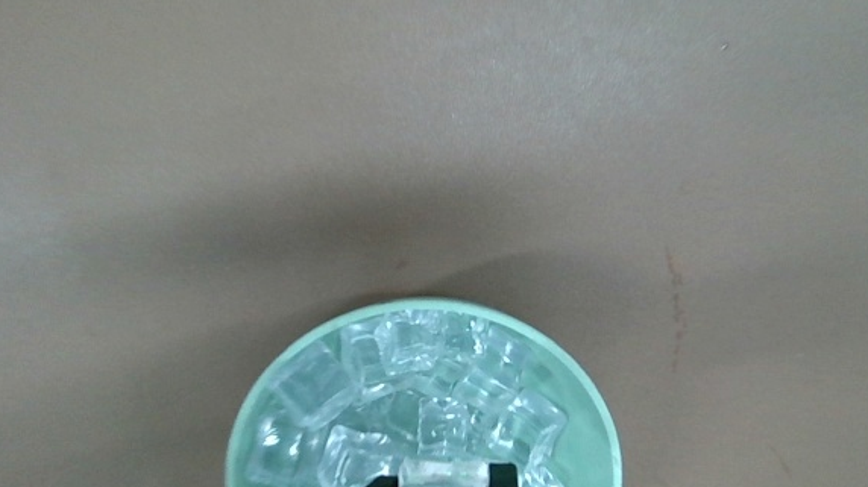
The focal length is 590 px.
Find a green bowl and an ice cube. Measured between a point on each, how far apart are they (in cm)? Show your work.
Green bowl: pixel (586, 457), depth ≈ 21.3 cm
Ice cube: pixel (313, 386), depth ≈ 20.5 cm
Offset in the image plane ≈ 10.1 cm
Depth offset = 21.3 − 20.5 = 0.8 cm
Straight-line distance = √(offset in the image plane² + depth offset²) = √(10.1² + 0.8²) = 10.1 cm
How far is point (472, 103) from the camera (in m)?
0.223
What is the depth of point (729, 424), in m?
0.257
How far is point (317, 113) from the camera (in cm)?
22.2
